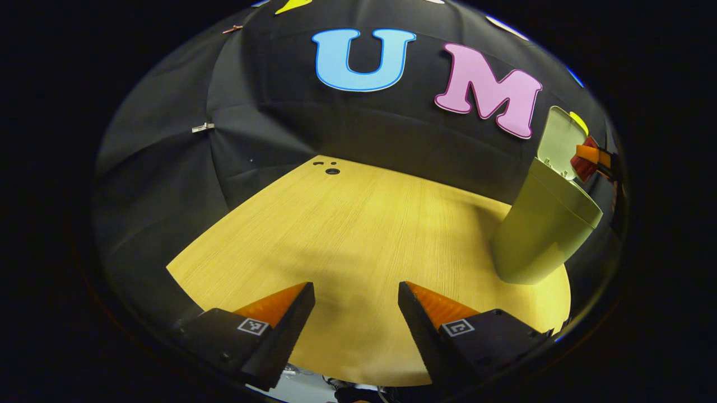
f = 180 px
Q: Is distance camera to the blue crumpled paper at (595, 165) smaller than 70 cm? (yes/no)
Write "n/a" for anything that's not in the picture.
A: n/a
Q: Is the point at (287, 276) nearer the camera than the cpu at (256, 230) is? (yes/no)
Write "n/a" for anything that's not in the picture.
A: n/a
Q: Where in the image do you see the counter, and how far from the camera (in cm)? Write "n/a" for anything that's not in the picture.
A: (359, 224), 43.7 cm
